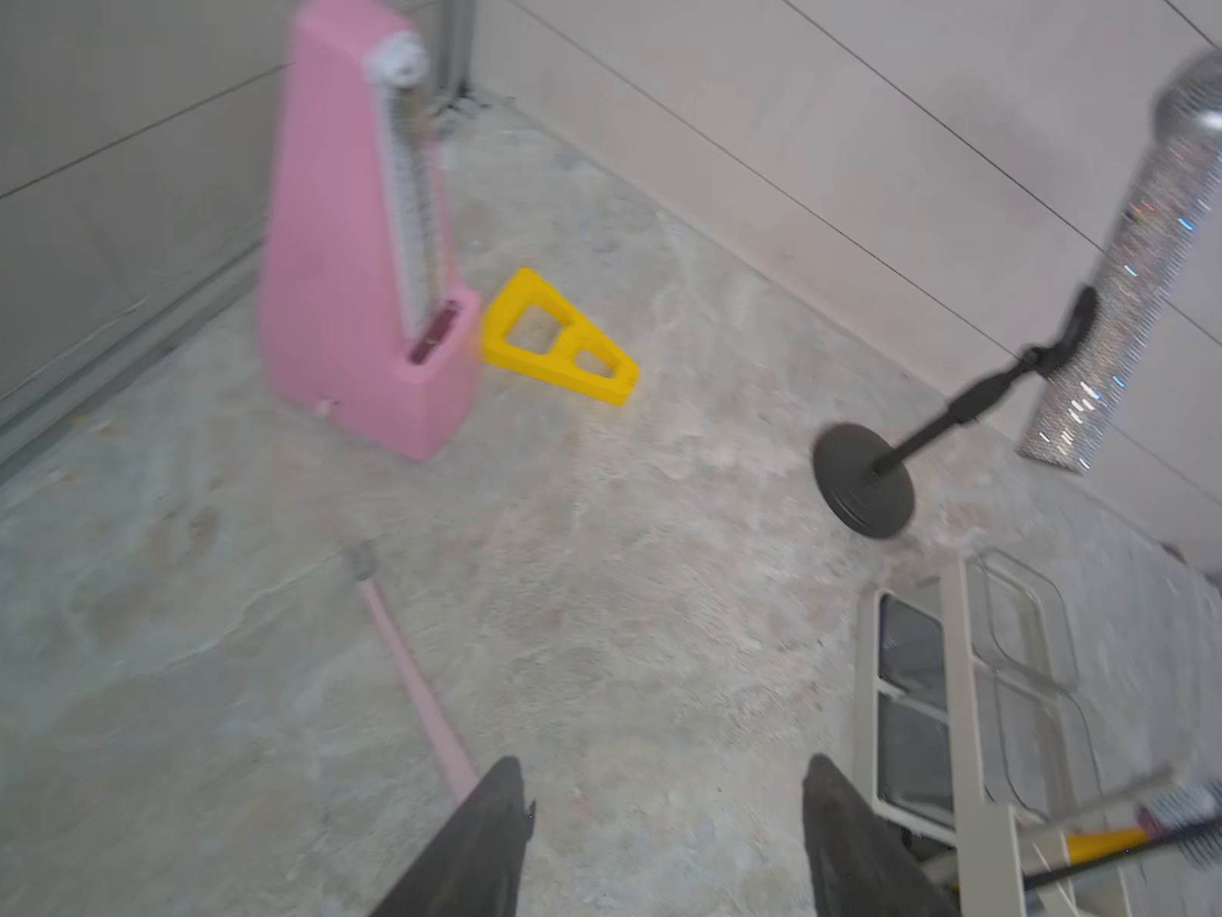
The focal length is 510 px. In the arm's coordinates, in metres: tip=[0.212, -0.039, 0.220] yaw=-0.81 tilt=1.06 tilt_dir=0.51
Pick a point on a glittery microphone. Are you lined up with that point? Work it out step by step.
Glittery microphone: at (1219, 93)
Where the gripper would land, going straight down: (494, 796)
Offset right in the image ≈ 0.280 m
Offset up in the image ≈ 0.301 m
Image right, in the arm's axes = (cos(yaw), sin(yaw)) = (cos(-0.81), sin(-0.81)) = (0.689, -0.724)
Image up, in the arm's axes = (-sin(yaw), cos(yaw)) = (0.724, 0.689)
Move = offset right × image right + offset up × image up = 0.280 × (0.689, -0.724) + 0.301 × (0.724, 0.689) = (0.411, 0.005) m
New position = tip + move = (0.212, -0.039) + (0.411, 0.005) = (0.623, -0.034) m
Length of the move = √(0.411² + 0.005²) = 0.411 m
Lined up (within 0.02 m)? 0.411 ≥ 0.02, so no
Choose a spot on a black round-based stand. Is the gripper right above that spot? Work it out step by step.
Black round-based stand: at (873, 501)
Where the gripper would land, going straight down: (494, 796)
Offset right in the image ≈ 0.293 m
Offset up in the image ≈ 0.217 m
Image right, in the arm's axes = (cos(yaw), sin(yaw)) = (cos(-0.81), sin(-0.81)) = (0.689, -0.724)
Image up, in the arm's axes = (-sin(yaw), cos(yaw)) = (0.724, 0.689)
Move = offset right × image right + offset up × image up = 0.293 × (0.689, -0.724) + 0.217 × (0.724, 0.689) = (0.359, -0.063) m
New position = tip + move = (0.212, -0.039) + (0.359, -0.063) = (0.571, -0.102) m
Length of the move = √(0.359² + (-0.063)²) = 0.364 m
Lined up (within 0.02 m)? 0.364 ≥ 0.02, so no
